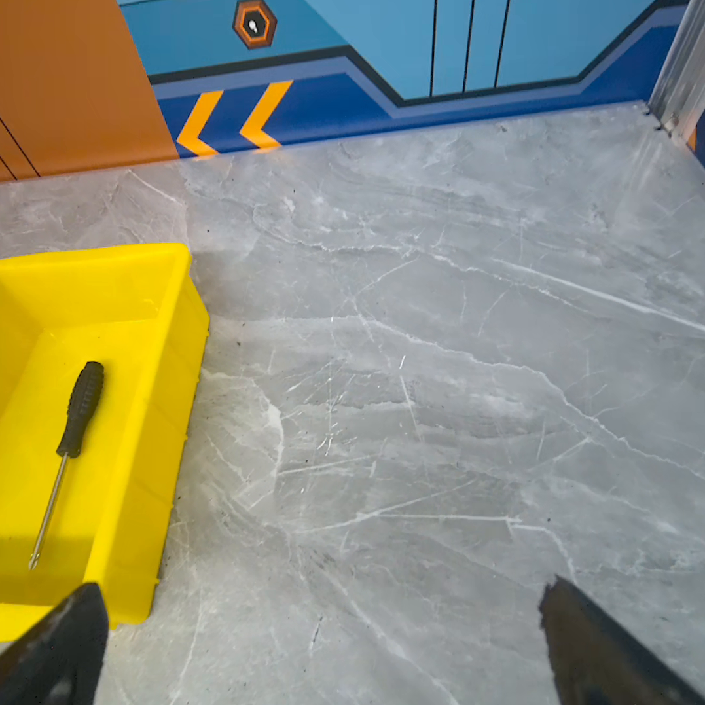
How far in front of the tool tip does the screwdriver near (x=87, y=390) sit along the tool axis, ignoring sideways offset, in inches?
9.2
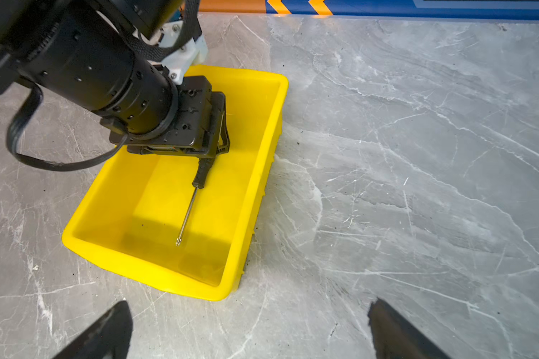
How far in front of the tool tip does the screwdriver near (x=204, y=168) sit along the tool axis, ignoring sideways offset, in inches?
9.0
